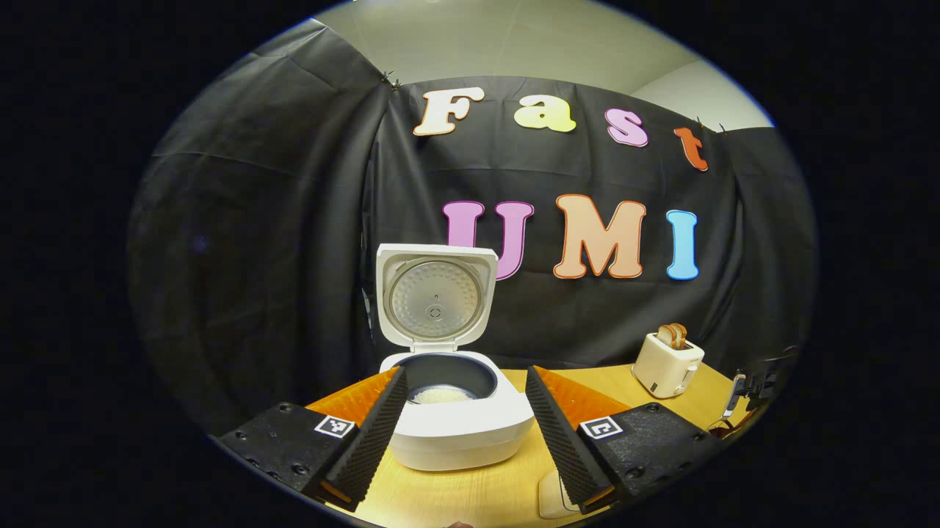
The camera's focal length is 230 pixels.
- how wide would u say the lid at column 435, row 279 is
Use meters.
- That'd be about 0.228 m.
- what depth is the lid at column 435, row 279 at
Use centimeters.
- 44.5 cm, roughly.
